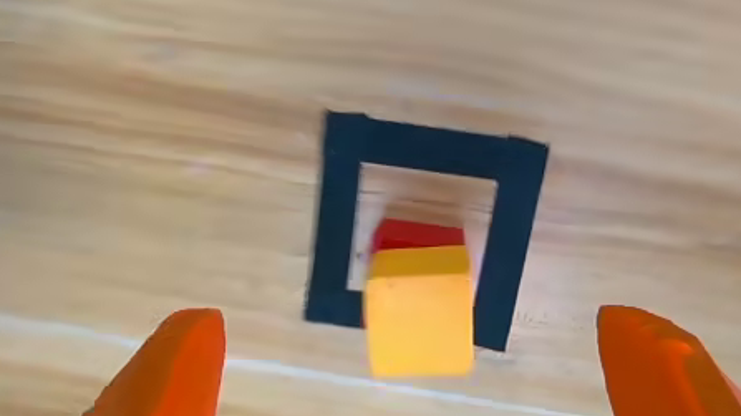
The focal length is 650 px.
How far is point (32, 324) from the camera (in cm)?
34.4
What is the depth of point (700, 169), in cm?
28.5
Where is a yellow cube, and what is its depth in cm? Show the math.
Pixel: (421, 289)
Endpoints: (365, 313), (471, 310)
Apparent size = √((471 − 365)² + (313 − 310)²) = 106 px
True size ≈ 3.8 cm
Depth = focal length × true size ÷ apparent size = 650 × 3.8 ÷ 106 = 23.3 cm
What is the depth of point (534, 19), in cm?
27.3
